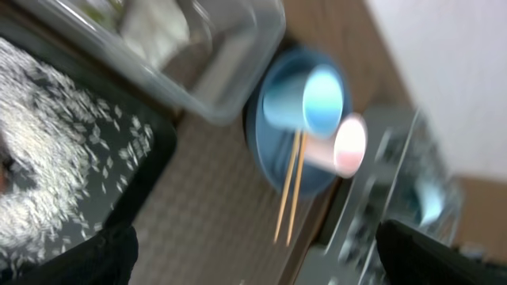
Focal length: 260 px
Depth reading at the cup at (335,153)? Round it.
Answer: around 0.36 metres
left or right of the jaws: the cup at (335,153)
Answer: right
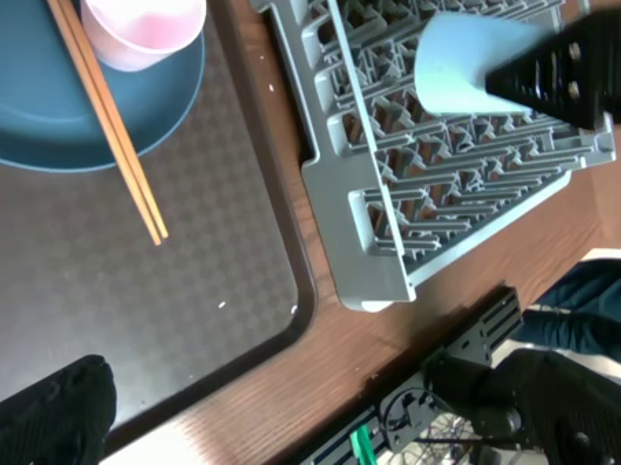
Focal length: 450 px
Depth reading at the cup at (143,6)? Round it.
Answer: around 0.29 metres
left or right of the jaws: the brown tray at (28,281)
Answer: left
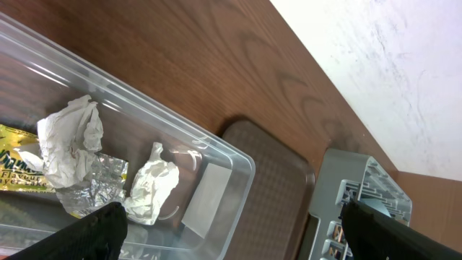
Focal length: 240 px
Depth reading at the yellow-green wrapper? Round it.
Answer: around 0.22 metres
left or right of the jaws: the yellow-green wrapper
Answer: left
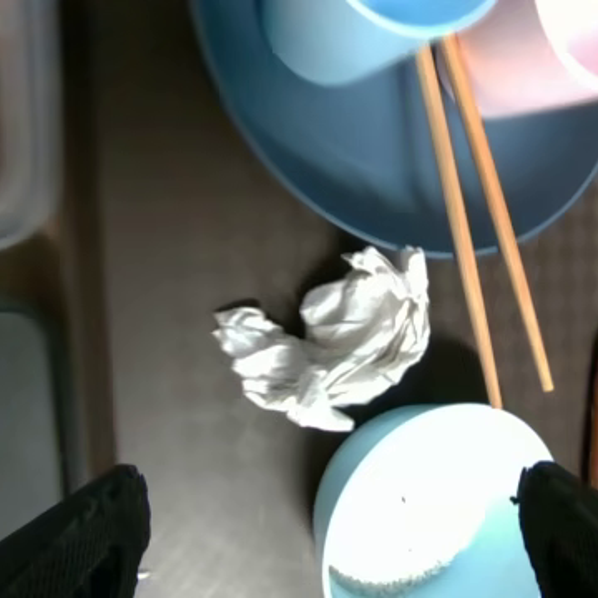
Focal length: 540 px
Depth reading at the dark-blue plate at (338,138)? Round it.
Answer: around 0.25 metres
